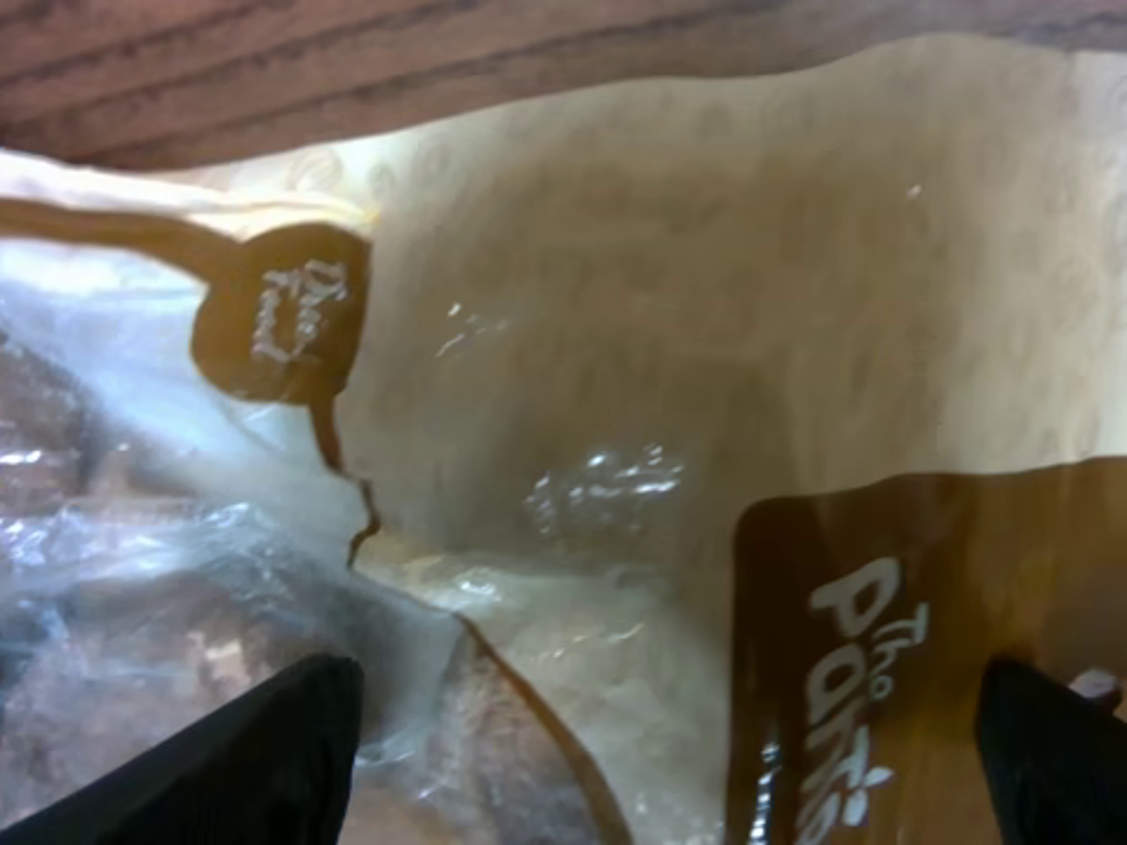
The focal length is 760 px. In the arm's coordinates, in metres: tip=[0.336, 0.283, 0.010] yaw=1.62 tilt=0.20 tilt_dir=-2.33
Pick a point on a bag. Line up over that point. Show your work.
Bag: pixel (731, 374)
Going straight down, the gripper lands at: (674, 690)
Error right in the picture ≈ 0.005 m
Error up in the picture ≈ 0.040 m
Picture right, in the arm's axes = (cos(yaw), sin(yaw)) = (cos(1.62), sin(1.62)) = (-0.049, 0.999)
Picture up, in the arm's axes = (-sin(yaw), cos(yaw)) = (-0.999, -0.049)
Move = error right × picture right + error up × picture up = 0.005 × (-0.049, 0.999) + 0.040 × (-0.999, -0.049) = (-0.040, 0.003) m
Goal = tip + move = (0.336, 0.283) + (-0.040, 0.003) = (0.296, 0.286) m
Length of the move = √((-0.040)² + 0.003²) = 0.040 m
Lined up to begin with (within 0.02 m)? 0.040 ≥ 0.02, so no
